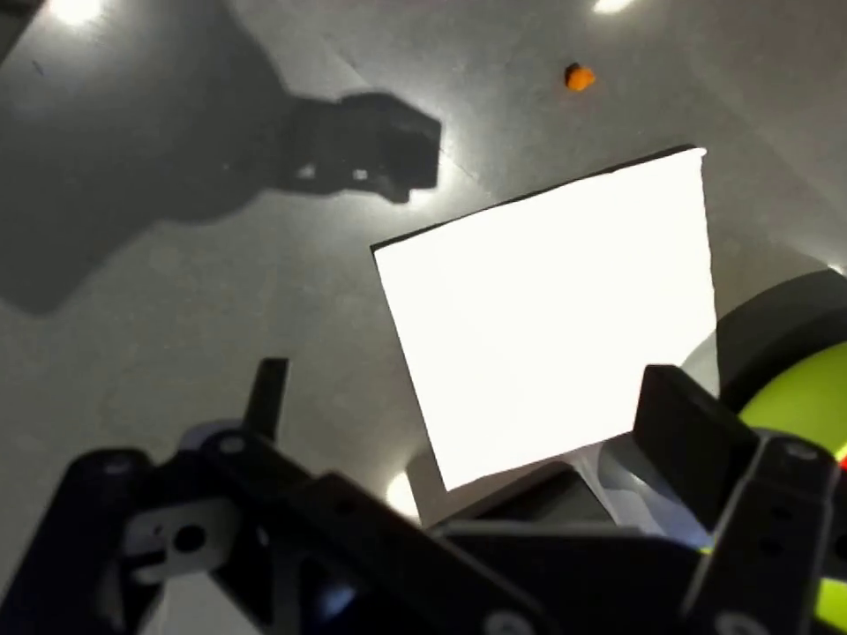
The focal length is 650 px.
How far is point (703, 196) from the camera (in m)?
0.314
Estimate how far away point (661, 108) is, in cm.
29.6
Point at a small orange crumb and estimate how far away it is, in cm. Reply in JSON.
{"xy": [580, 77], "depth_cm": 28.3}
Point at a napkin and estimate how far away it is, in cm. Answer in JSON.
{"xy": [551, 309], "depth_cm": 32.9}
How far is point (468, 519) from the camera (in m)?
0.372
